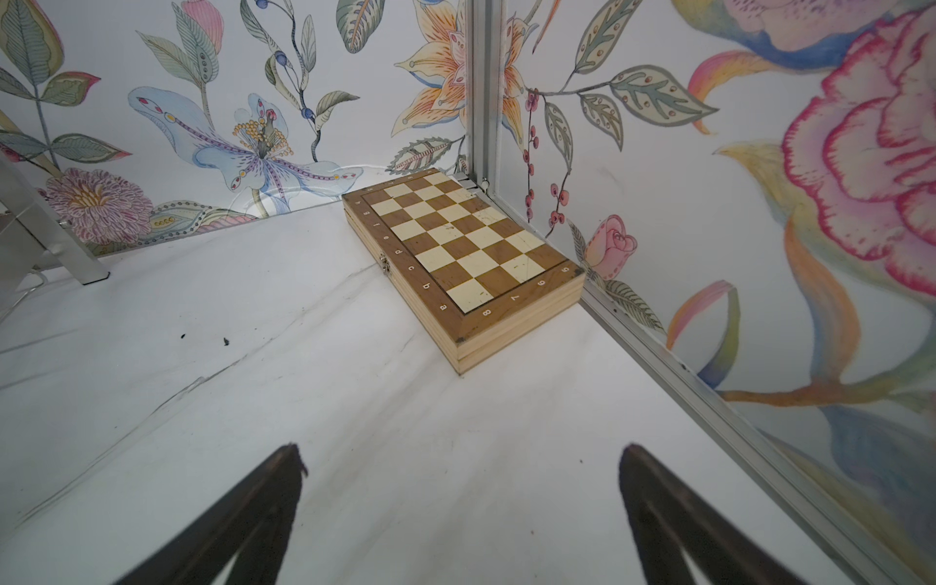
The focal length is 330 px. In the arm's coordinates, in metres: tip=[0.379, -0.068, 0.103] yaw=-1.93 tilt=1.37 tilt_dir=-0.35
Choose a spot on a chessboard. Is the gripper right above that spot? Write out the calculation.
Chessboard: at (482, 281)
Where the gripper would land: (461, 561)
Error right in the image ≈ 0.021 m
Error up in the image ≈ 0.151 m
Image right, in the arm's axes = (cos(yaw), sin(yaw)) = (cos(-1.93), sin(-1.93)) = (-0.352, -0.936)
Image up, in the arm's axes = (-sin(yaw), cos(yaw)) = (0.936, -0.352)
Move = error right × image right + error up × image up = 0.021 × (-0.352, -0.936) + 0.151 × (0.936, -0.352) = (0.134, -0.073) m
New position = tip + move = (0.379, -0.068) + (0.134, -0.073) = (0.513, -0.141) m
Distance to move = √(0.134² + (-0.073)²) = 0.153 m
Lined up (within 0.02 m)? 0.153 ≥ 0.02, so no
